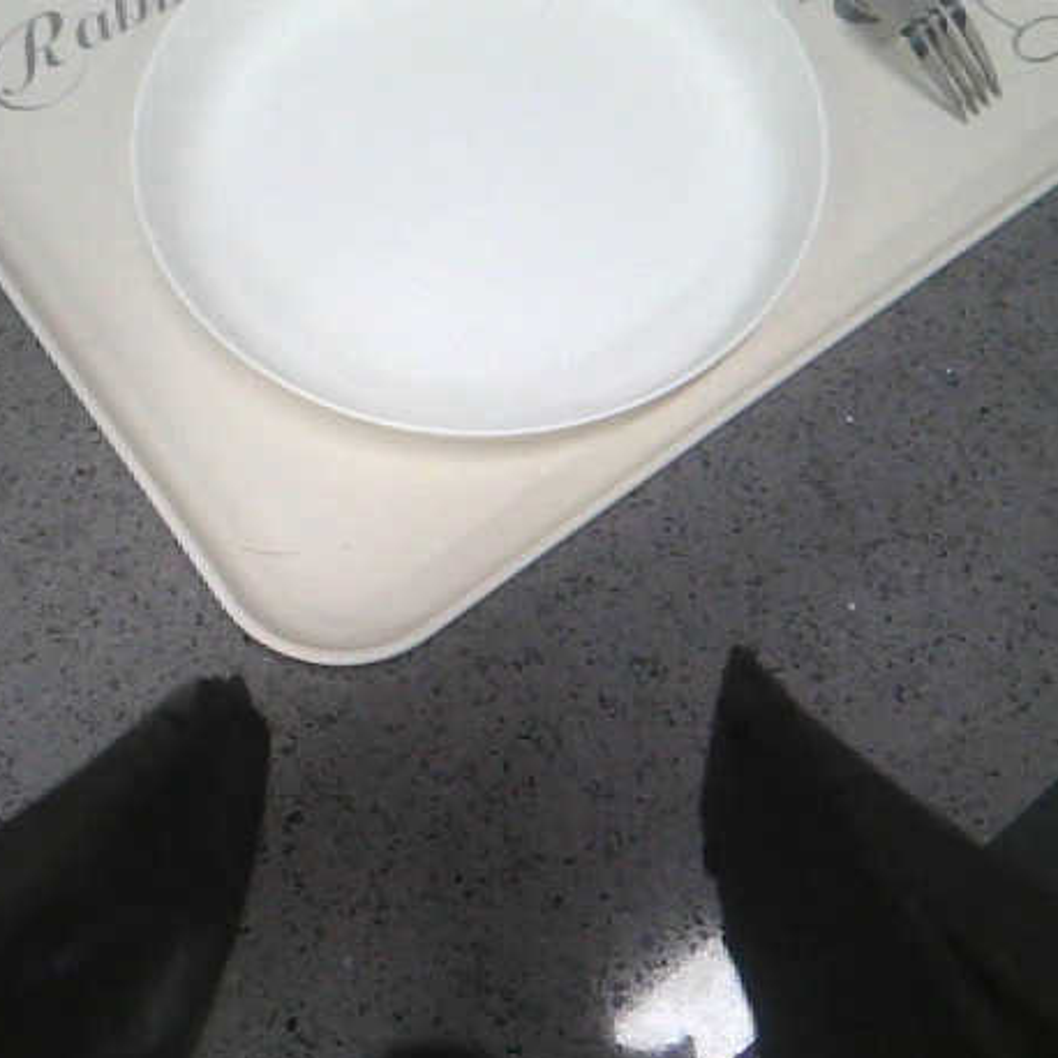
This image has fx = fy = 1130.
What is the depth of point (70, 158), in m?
0.32
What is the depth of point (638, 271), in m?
0.31
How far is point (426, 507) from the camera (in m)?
0.28
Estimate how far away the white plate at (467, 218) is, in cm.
29.7
